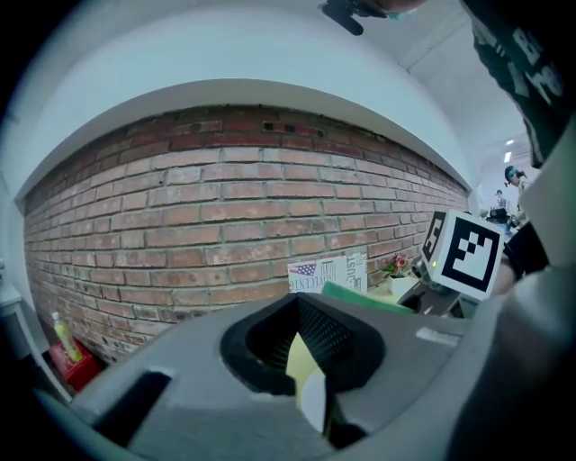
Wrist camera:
What's the z-distance of the spot at pixel column 291, row 235 from the camera?

Maybe 40.1 centimetres.

How far is the spot at pixel column 197, row 245 away from the spot at pixel column 291, row 235?

The distance is about 26.8 centimetres.

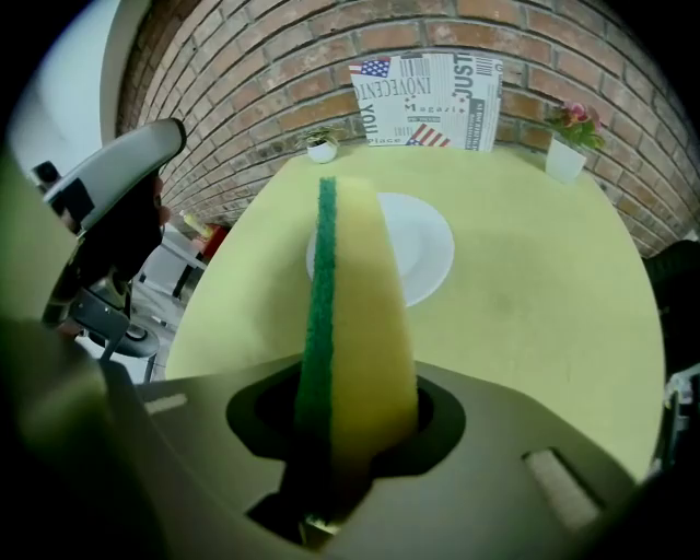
What's the z-distance of the spot at pixel column 464, row 208 from the camera?

Maybe 17.1 centimetres.

How far is the spot at pixel column 312, row 252 away from the spot at pixel column 311, row 181?

The distance is about 19.4 centimetres.

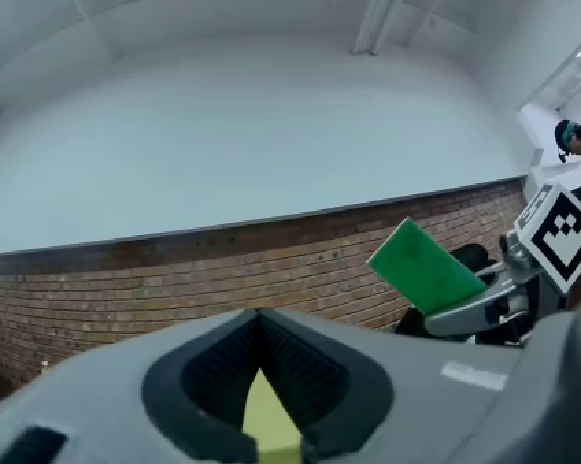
What's the z-distance of the spot at pixel column 258, row 182 from the camera?

Maybe 100.6 centimetres.

How far is the spot at pixel column 347, row 101 away from the spot at pixel column 258, row 182?

The distance is about 88.4 centimetres.

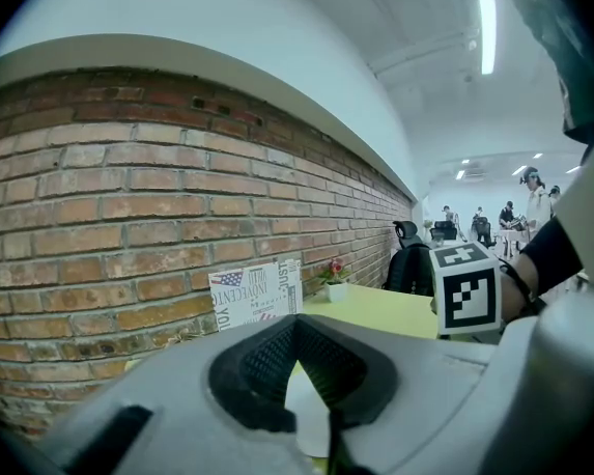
What's the z-distance of the spot at pixel column 214, row 176 from the camera?

Maybe 35.2 centimetres.

How far is the spot at pixel column 214, row 176 away from the spot at pixel column 383, row 163?

The distance is about 102.6 centimetres.

